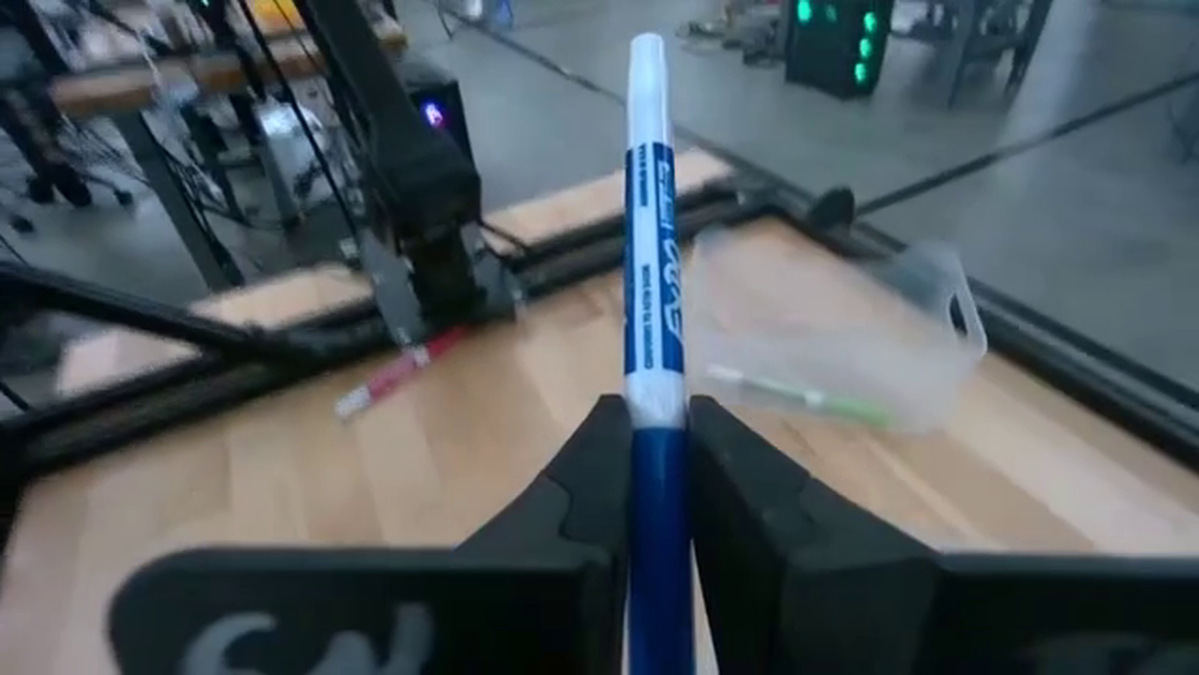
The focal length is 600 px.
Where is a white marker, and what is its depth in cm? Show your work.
Position in the image: (645, 282)
Edges: (624, 354), (682, 354)
Size in the image = 682 − 624 = 58 px
Physical size ≈ 1.1 cm
Depth = focal length × physical size / size in the image = 600 × 1.1 / 58 = 11.4 cm
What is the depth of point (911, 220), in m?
2.25
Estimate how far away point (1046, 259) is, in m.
2.00
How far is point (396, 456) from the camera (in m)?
0.46
